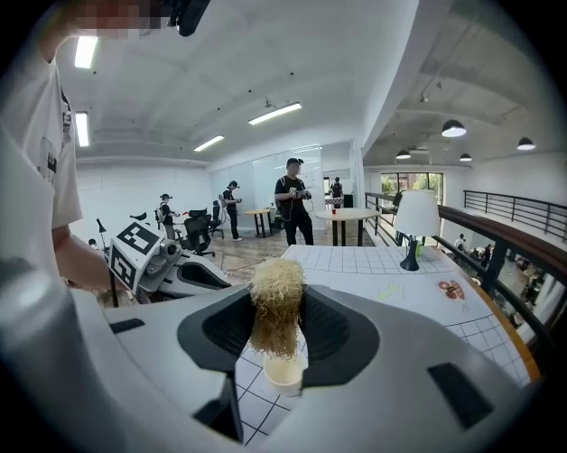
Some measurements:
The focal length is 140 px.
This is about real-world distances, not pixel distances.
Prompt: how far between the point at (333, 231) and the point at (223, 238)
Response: 10.9 feet

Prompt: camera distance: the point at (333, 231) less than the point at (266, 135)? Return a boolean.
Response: True

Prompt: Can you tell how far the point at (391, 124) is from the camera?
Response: 9.8 feet

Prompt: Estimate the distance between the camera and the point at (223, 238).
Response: 13.3 feet

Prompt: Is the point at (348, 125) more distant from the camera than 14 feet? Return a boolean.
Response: False

